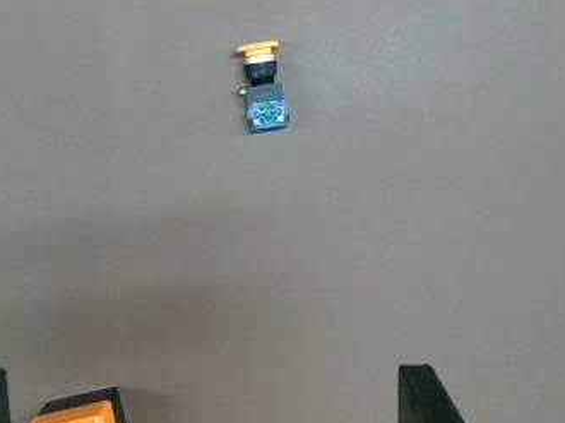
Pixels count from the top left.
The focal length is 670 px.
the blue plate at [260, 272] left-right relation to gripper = blue plate not visible
